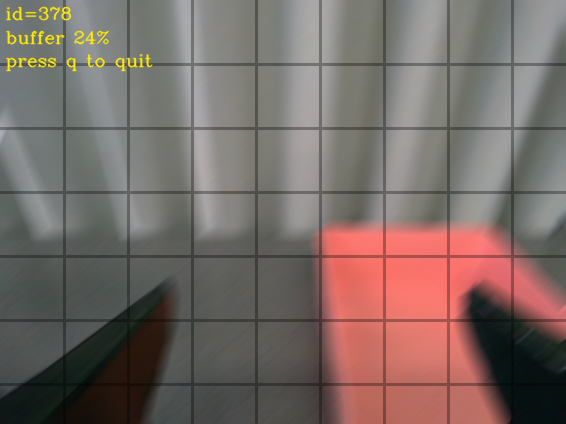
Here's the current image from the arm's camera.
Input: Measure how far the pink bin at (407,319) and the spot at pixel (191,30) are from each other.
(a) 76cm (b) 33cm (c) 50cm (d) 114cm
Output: c
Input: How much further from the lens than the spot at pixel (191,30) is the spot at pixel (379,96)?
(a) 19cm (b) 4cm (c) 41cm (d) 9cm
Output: d
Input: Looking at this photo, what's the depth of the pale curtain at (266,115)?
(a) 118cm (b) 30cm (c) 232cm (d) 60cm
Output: d
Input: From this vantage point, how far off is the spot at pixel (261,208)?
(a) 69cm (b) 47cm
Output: a
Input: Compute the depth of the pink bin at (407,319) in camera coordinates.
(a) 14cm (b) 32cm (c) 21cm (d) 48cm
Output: d
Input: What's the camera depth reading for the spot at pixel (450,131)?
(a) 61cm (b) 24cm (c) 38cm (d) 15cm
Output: a
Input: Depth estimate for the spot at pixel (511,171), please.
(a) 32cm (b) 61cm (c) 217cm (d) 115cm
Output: b
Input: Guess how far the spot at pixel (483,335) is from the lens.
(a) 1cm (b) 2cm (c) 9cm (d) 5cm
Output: c
